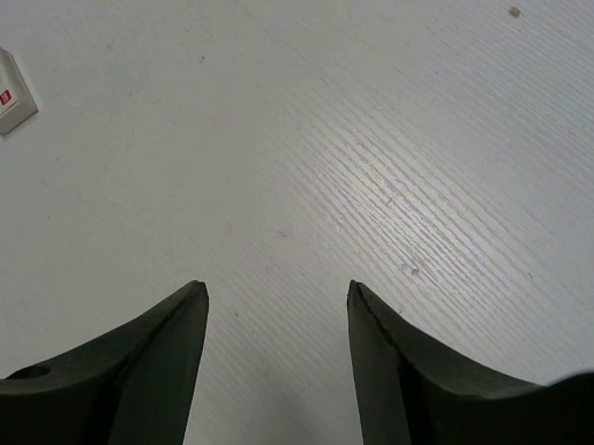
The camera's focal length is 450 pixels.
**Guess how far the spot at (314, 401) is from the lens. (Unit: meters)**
Depth: 0.239 m.

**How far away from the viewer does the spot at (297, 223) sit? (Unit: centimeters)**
That's 26.1 cm.

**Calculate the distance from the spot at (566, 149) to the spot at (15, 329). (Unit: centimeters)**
It's about 34.4 cm.

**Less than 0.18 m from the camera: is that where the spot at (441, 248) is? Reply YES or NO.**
NO

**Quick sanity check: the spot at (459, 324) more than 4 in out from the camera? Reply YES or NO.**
YES

